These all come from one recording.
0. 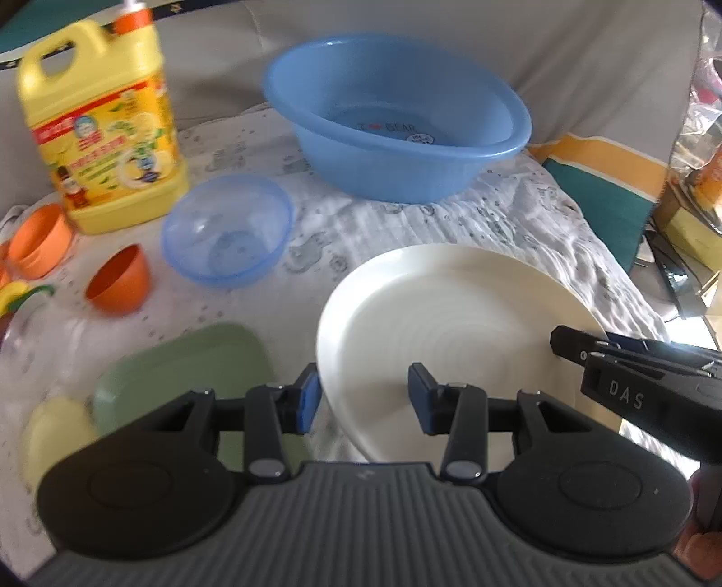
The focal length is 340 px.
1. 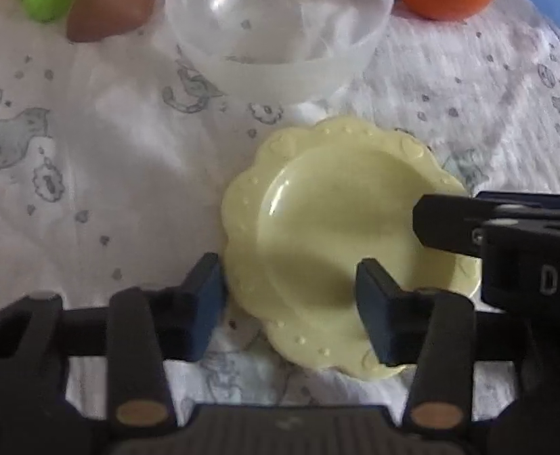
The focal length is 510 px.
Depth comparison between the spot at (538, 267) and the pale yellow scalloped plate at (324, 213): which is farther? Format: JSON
{"result": "pale yellow scalloped plate at (324, 213)"}
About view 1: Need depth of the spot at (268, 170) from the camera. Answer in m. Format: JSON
{"result_m": 0.175}
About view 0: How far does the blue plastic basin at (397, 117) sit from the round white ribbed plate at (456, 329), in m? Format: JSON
{"result_m": 0.338}
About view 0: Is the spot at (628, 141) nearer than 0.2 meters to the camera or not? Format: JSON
{"result": false}
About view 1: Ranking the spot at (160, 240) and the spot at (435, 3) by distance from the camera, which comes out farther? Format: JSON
{"result": "spot at (435, 3)"}
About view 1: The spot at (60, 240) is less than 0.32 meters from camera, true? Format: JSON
{"result": true}
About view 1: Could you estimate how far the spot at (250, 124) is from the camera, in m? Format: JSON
{"result_m": 0.202}
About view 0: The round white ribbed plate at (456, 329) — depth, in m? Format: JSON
{"result_m": 0.188}
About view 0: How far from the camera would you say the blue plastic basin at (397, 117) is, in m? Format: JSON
{"result_m": 0.409}
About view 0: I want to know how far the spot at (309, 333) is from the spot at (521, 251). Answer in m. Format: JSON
{"result_m": 0.208}
